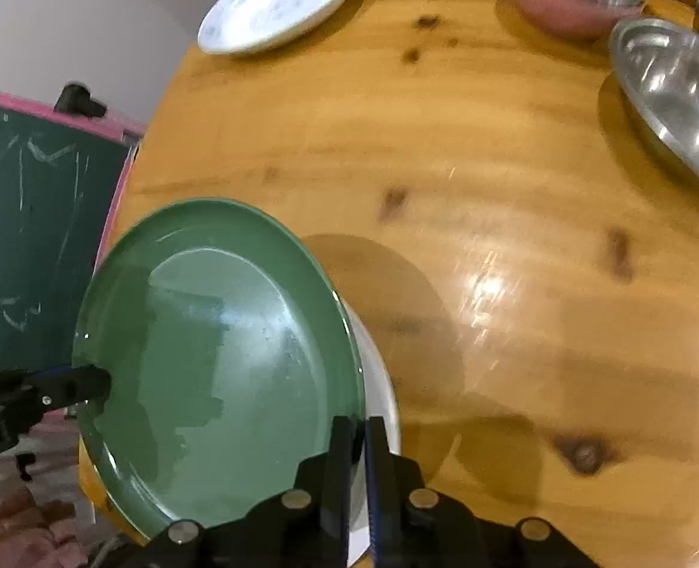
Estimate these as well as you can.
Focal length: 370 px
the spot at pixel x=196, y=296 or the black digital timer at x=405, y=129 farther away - No black digital timer visible.
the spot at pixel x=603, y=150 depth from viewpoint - 7.0 inches.
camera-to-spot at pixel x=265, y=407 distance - 5.6 inches.
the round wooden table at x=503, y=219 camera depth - 7.5 inches.
